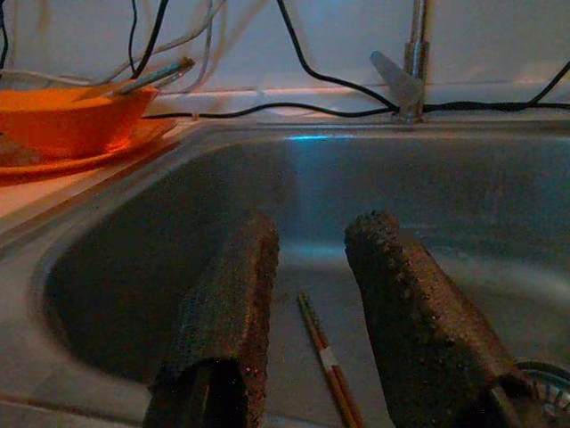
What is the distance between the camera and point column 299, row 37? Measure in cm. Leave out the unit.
45.4

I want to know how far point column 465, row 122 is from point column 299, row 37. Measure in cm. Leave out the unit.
22.7

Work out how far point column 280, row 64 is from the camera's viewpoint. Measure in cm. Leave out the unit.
48.0

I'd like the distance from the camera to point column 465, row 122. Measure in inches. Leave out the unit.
15.7

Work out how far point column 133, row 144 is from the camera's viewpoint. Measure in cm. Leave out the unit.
36.6

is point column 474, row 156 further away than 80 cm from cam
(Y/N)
N

